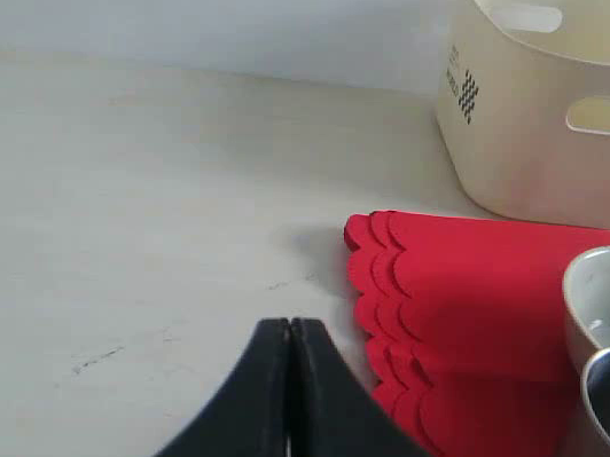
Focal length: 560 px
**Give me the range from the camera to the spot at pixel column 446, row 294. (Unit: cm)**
around 37.0 centimetres

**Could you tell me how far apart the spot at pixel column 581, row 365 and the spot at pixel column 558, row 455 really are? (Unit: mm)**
around 55 millimetres

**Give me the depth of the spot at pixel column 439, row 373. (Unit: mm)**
around 323 millimetres

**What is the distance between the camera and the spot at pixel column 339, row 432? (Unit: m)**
around 0.076 metres

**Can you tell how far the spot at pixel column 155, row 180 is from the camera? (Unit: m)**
around 0.467 metres

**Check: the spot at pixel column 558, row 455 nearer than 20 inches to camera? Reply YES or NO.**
YES

